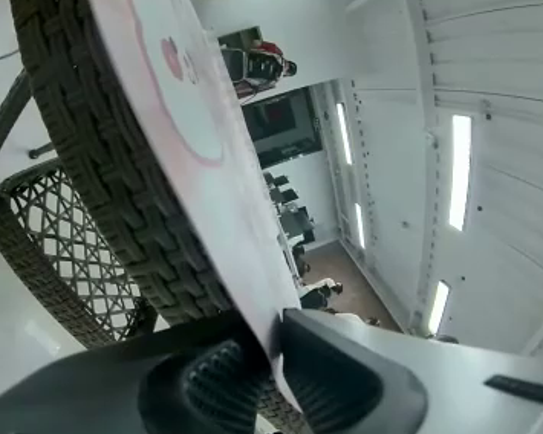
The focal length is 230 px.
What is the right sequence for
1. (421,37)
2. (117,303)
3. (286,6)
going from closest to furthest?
(117,303), (421,37), (286,6)

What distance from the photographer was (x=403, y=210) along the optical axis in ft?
10.827

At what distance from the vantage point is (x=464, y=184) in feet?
5.699

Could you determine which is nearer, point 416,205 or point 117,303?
point 117,303

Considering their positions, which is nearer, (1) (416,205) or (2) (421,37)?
(2) (421,37)

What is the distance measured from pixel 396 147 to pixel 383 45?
136.2 cm

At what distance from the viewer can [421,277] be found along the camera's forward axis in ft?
10.485

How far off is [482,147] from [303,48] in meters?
2.489

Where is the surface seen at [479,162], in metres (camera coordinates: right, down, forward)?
(2.036, -0.493, 1.772)

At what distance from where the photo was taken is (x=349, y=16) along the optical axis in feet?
7.762

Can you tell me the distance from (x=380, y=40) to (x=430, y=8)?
2.760 feet

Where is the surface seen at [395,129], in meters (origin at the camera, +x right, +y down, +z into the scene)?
(1.679, -1.167, 2.765)

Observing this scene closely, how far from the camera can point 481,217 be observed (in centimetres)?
197.6

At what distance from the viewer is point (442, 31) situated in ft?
4.742

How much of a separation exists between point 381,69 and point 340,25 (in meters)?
0.864

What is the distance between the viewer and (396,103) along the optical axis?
251.4 cm

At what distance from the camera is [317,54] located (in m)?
2.720

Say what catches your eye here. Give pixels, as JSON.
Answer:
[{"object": "wicker table", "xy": [84, 113]}]
